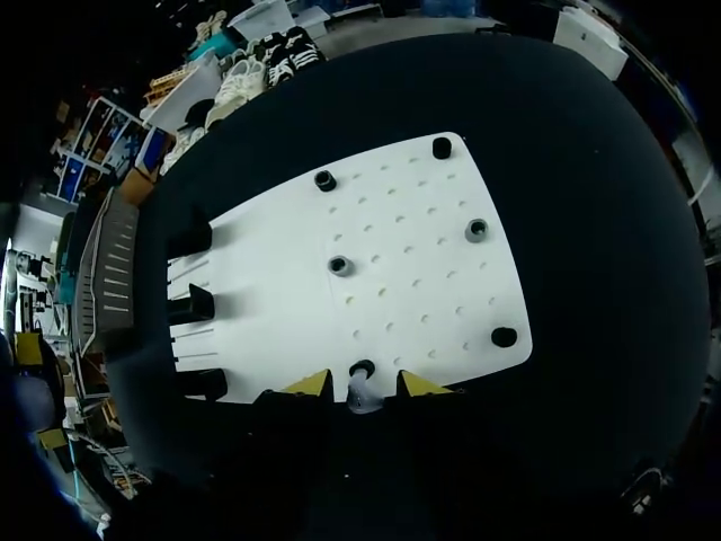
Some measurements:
### If I'm looking through this camera, how far away is the black socket at (361, 365)?
0.124 meters

### How far off is the spot at pixel (419, 285) from whoever took this picture?
0.130 meters

### the spot at pixel (493, 162) vs the spot at pixel (527, 335), which is further away
the spot at pixel (493, 162)

### What depth would a depth sensor at the camera report for the spot at pixel (504, 225)?
0.128 meters

